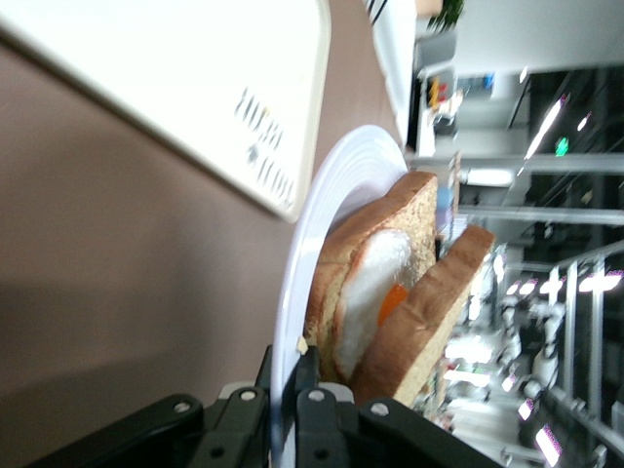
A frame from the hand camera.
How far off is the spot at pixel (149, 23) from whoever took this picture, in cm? Roughly 20.9 centimetres from the viewpoint.
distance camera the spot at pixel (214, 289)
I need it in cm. Around 28.7 centimetres.
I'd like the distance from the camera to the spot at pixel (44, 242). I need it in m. About 0.163 metres from the camera.
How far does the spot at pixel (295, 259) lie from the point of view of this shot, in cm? The camera is 12.3 centimetres from the spot at pixel (295, 259).
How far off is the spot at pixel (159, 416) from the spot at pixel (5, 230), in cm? Best guess: 10.6 centimetres.
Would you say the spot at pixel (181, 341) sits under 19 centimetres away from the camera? no
